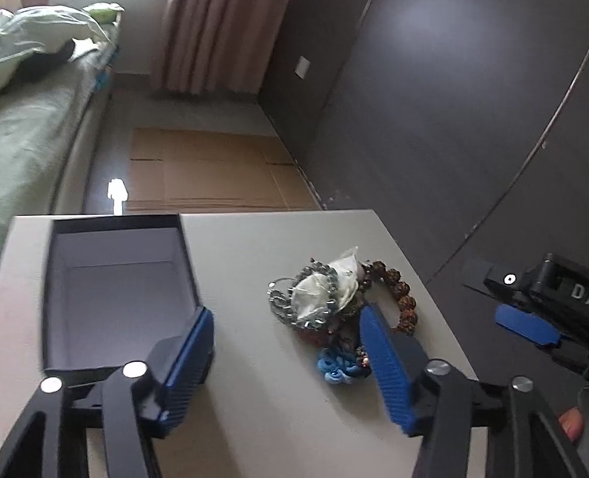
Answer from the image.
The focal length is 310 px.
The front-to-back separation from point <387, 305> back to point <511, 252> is 22.3 centimeters.
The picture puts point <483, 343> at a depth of 59.3 centimeters.
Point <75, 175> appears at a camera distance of 56.2 centimeters.
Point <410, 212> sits 78.8 centimeters from the camera.
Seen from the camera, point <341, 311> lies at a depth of 25.6 centimeters.
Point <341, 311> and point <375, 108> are 80.1 centimeters apart.
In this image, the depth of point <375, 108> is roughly 87.2 centimeters.
